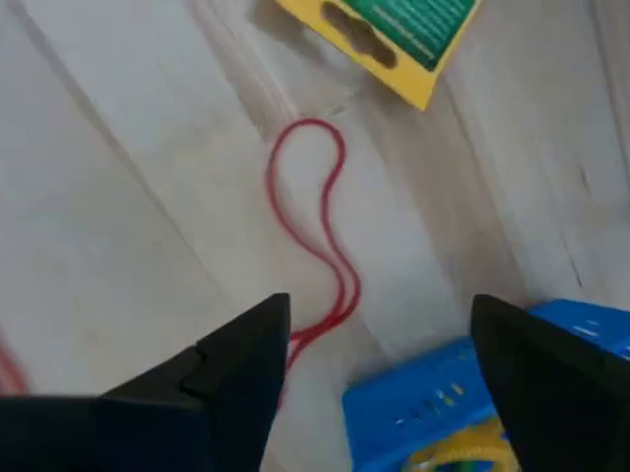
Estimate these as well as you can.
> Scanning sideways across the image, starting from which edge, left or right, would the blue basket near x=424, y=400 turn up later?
Left
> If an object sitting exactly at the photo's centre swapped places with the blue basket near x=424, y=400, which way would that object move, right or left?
Right
